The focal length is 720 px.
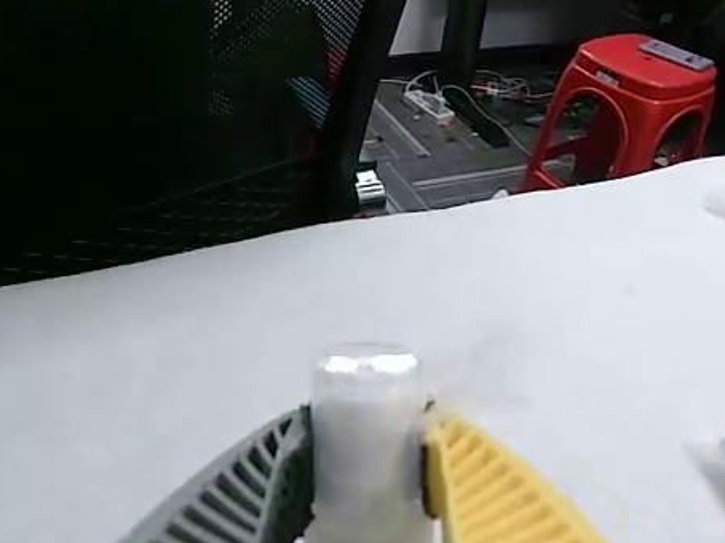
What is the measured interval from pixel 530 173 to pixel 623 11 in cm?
88.9

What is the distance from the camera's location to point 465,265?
400mm

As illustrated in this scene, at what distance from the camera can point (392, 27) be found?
516mm

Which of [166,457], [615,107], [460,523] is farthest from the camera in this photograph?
[615,107]

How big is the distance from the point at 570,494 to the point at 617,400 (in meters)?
0.063

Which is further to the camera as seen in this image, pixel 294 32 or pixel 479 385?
pixel 294 32

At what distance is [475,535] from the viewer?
3.87 inches

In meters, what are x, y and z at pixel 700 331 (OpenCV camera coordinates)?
(0.178, 0.032, 0.374)

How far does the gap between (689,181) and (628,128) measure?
1.136 m

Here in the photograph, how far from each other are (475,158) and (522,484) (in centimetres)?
201.6

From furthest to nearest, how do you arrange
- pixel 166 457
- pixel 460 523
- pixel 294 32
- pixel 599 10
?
pixel 599 10
pixel 294 32
pixel 166 457
pixel 460 523

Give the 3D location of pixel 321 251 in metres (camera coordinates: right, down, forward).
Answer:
(-0.022, -0.011, 0.397)

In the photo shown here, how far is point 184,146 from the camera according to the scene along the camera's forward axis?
53.2 cm

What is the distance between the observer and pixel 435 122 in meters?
2.217

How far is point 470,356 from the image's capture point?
0.344 meters

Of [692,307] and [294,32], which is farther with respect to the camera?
[294,32]

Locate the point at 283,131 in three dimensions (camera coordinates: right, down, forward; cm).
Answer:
(-6.2, -11.1, 57.4)

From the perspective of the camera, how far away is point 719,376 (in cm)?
34.8

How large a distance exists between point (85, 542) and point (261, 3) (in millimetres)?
326

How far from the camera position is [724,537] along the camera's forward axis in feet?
0.907

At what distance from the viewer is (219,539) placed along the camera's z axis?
92 mm

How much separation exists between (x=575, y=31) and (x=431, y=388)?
2.455 metres

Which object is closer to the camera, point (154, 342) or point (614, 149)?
point (154, 342)
